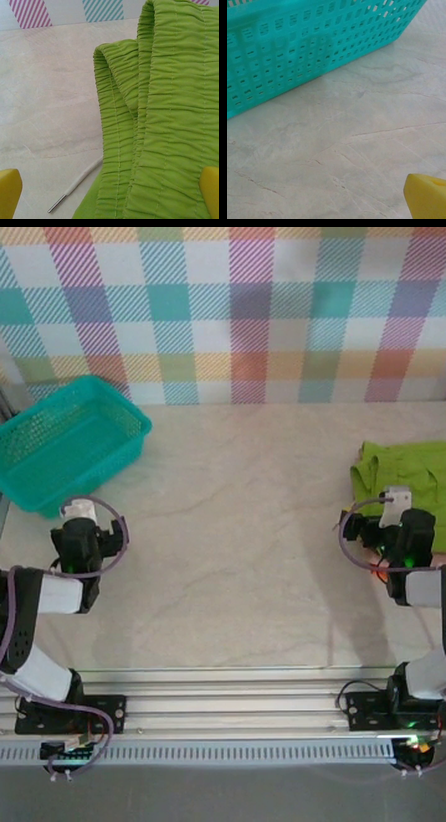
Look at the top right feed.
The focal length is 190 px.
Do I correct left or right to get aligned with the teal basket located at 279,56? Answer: left
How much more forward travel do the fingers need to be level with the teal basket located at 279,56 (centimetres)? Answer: 7.2
